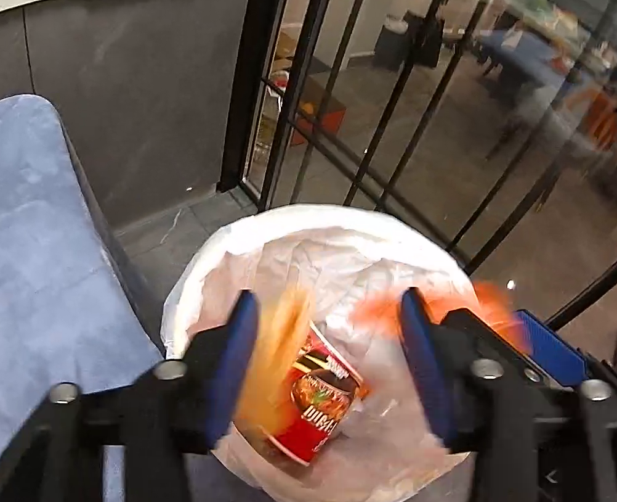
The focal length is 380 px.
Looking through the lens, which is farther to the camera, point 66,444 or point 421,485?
point 421,485

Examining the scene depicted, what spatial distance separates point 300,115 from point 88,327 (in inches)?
30.43

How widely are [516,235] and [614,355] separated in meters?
1.406

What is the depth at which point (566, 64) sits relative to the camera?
0.395m

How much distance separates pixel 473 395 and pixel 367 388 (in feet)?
1.137

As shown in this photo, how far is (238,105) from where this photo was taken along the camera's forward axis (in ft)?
3.265

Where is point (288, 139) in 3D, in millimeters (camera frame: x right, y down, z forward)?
(-53, -284, 940)

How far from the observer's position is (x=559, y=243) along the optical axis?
21.08 inches

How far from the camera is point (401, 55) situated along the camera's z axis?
1.965 ft

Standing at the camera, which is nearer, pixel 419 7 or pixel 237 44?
pixel 419 7

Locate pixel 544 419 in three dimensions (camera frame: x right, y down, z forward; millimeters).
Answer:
(52, 40, 68)

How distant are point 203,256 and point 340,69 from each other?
1.988 ft

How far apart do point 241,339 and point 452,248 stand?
0.683m

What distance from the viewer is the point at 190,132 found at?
0.956 meters

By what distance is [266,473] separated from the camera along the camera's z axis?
0.673ft

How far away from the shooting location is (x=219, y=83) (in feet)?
2.903

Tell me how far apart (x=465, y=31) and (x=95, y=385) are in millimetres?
640

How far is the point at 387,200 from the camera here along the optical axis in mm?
804

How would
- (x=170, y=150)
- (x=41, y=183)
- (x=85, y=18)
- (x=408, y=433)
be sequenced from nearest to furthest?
(x=41, y=183)
(x=408, y=433)
(x=85, y=18)
(x=170, y=150)

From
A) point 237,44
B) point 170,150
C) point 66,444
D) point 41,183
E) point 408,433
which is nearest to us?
point 66,444

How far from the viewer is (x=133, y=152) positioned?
2.838ft

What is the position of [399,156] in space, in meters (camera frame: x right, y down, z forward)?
(0.180, -0.185, 0.719)

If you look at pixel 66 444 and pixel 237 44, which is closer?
pixel 66 444
